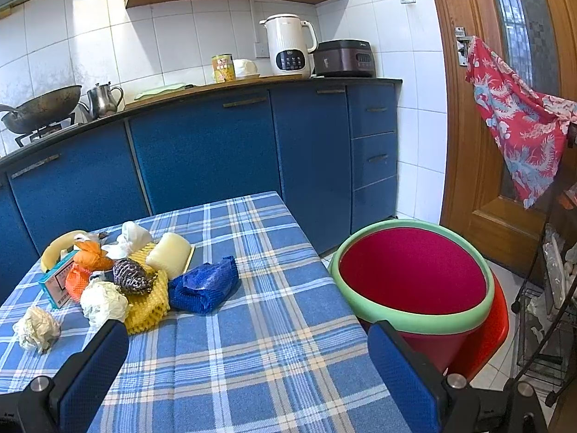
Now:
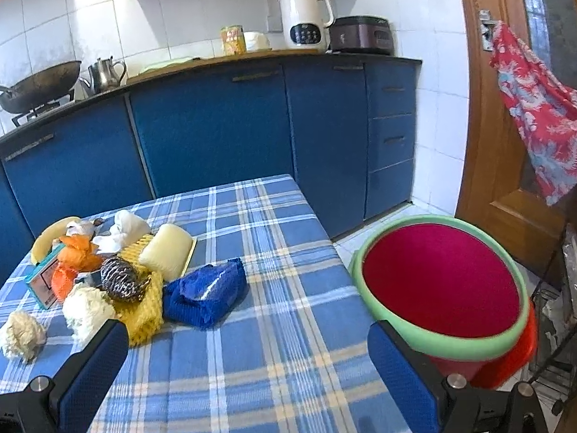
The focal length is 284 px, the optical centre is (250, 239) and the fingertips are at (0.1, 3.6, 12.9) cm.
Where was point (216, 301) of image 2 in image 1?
[214, 291]
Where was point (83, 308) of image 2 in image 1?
[101, 296]
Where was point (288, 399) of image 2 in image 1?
[276, 364]
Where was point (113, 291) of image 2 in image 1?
[125, 285]
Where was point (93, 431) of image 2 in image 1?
[108, 402]
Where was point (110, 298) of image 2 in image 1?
[122, 291]
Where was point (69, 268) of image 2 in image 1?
[84, 269]
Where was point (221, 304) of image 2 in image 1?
[218, 294]
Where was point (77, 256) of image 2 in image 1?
[91, 258]
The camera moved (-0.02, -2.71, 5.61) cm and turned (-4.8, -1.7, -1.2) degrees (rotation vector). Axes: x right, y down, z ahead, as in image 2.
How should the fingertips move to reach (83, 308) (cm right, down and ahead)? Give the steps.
Match in image 1: (101, 296)
Lens distortion: too large to triangulate
Depth by eye ≈ 21.6 cm
Right of the camera ≈ -14.9 cm
Down from the camera ≈ 6.1 cm
From the fingertips = (right, down, depth) - fingertips = (-14.9, 6.1, 21.6) - (0.1, 3.6, 12.9) = (-15.0, 2.5, 8.7) cm
Between the fingers? no
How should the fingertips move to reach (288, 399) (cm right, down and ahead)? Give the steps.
Match in image 1: (276, 364)
Lens distortion: too large to triangulate
Depth by eye ≈ 18.4 cm
Right of the camera ≈ 2.8 cm
Down from the camera ≈ 11.7 cm
From the fingertips = (right, down, depth) - fingertips = (2.8, 11.7, 18.4) - (0.1, 3.6, 12.9) = (2.7, 8.1, 5.5) cm
Between the fingers? no
